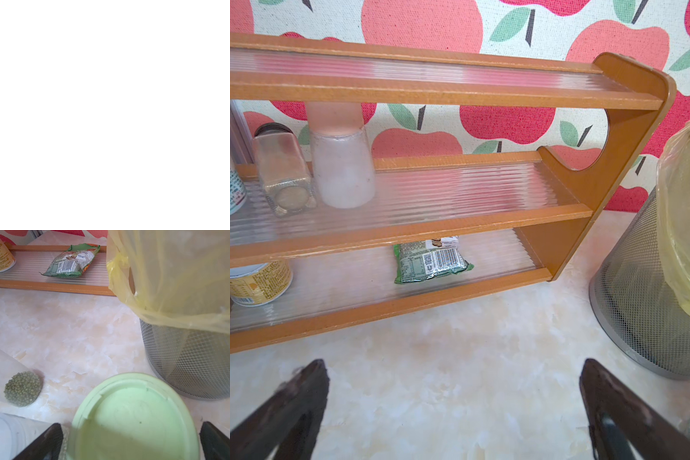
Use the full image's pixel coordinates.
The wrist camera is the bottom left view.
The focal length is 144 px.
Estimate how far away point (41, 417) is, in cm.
23.1
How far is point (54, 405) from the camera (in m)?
0.238
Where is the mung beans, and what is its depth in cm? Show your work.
Location: (22, 389)
Opposite edges: (12, 377), (36, 398)
Size in pixels = √((36 − 12)² + (398 − 377)²) = 32 px
Actual size ≈ 5.2 cm
Distance from the camera = focal length × actual size ÷ size in pixels = 144 × 5.2 ÷ 32 = 23.4 cm
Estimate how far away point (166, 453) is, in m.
0.084
